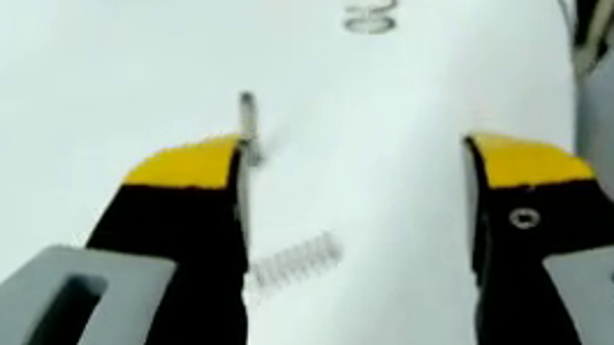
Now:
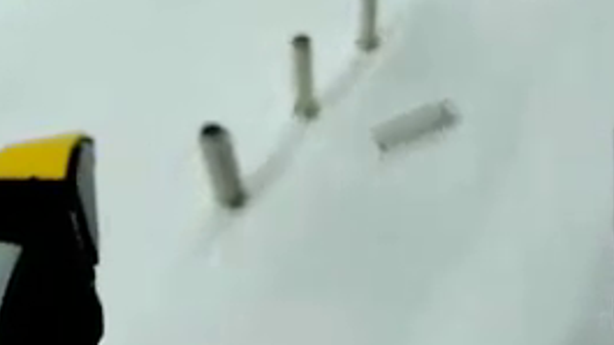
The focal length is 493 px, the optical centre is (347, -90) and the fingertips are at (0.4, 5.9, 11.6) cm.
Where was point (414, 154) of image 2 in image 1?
[295, 290]
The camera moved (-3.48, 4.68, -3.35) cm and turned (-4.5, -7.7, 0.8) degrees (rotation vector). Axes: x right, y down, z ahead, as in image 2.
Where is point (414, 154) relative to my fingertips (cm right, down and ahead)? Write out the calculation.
In image 1: (295, 290)
Lens distortion: too large to triangulate
Depth by eye ≈ 25.4 cm
Right of the camera ≈ 3.8 cm
Down from the camera ≈ 13.9 cm
From the fingertips = (right, down, depth) - fingertips = (3.8, 13.9, 25.4) - (0.4, 5.9, 11.6) = (3.4, 8.0, 13.8) cm
Between the fingers? no
